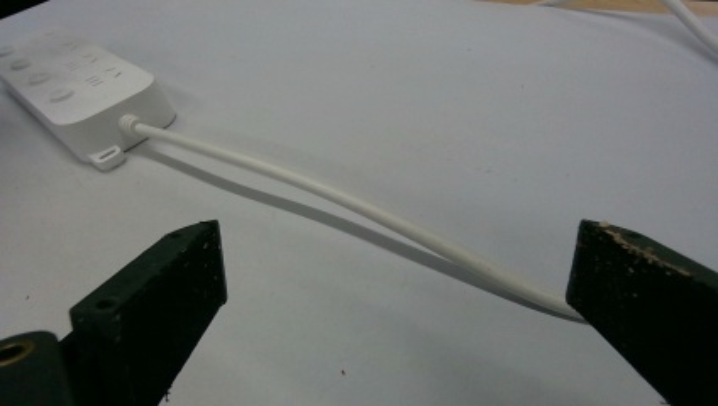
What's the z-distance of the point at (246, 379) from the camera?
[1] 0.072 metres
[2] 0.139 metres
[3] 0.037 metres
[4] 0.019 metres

2

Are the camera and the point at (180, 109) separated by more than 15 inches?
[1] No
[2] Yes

1

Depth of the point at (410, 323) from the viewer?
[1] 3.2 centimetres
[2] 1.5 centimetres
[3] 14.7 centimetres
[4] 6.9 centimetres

3

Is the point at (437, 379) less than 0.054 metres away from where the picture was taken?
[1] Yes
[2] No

2

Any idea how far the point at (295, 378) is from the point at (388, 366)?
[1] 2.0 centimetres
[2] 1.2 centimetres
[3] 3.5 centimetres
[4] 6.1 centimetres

3

